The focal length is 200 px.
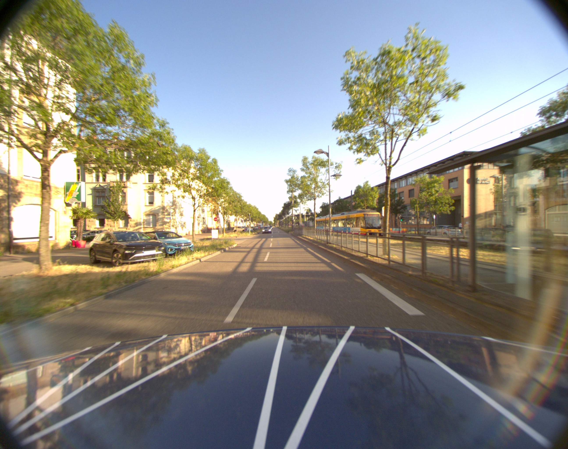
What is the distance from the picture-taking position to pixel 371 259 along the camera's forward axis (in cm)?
760

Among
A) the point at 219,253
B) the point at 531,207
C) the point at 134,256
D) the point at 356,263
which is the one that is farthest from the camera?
the point at 219,253

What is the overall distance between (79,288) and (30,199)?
14.7 meters

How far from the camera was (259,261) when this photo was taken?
31.6 feet

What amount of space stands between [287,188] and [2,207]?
19.3m

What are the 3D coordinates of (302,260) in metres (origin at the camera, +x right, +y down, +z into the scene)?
(0.83, 1.56, 9.26)

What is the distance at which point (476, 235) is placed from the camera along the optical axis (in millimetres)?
3465

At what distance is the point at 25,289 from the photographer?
5.56 metres

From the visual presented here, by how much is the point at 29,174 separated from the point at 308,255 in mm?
19681

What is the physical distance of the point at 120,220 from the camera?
104 feet

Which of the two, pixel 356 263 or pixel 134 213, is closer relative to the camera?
pixel 356 263

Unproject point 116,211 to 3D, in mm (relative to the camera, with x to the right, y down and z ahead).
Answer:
(-22953, -2010, 27229)

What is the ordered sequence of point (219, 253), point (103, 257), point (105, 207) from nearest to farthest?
point (103, 257) → point (219, 253) → point (105, 207)

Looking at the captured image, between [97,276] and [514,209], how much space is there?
36.0 feet

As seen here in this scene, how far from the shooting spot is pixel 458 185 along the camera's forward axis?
36.2 m

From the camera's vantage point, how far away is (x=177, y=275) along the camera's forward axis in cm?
726

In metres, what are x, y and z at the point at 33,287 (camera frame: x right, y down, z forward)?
(-7.24, 1.74, 5.73)

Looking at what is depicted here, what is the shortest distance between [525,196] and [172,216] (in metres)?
37.3

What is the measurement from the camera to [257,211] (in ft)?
231

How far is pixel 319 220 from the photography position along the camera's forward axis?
144 ft

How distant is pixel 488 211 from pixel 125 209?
60.9 metres

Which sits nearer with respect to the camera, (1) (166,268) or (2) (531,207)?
(2) (531,207)

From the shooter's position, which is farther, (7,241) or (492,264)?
(7,241)
